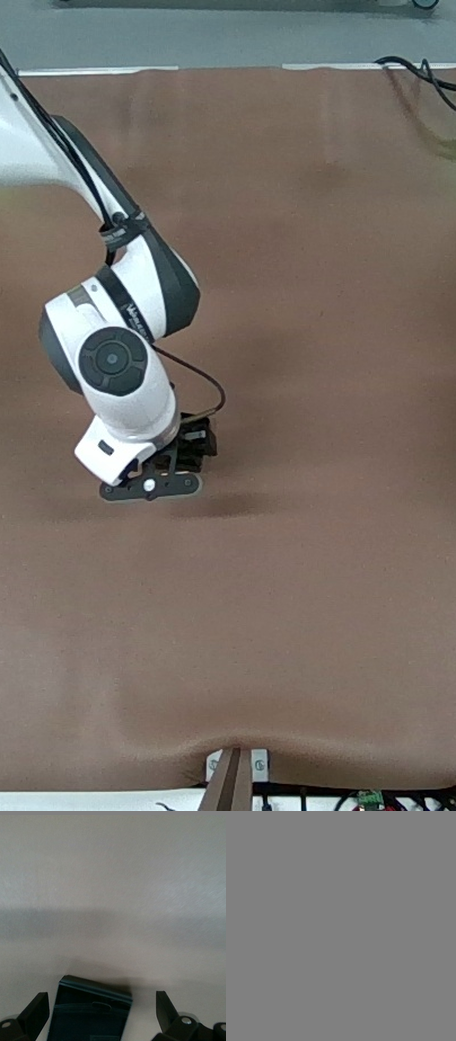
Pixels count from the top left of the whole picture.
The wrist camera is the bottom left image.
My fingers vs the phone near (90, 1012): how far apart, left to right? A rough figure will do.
Left: 1 cm.
